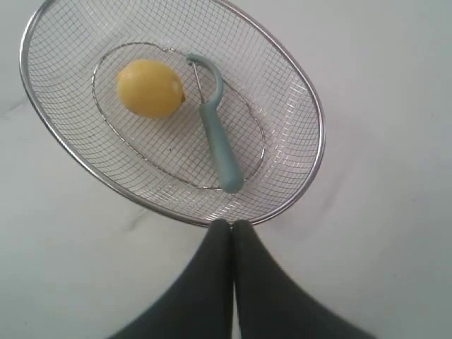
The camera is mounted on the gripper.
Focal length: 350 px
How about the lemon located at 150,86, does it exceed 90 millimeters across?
Nope.
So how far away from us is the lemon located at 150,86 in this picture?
327 millimeters.
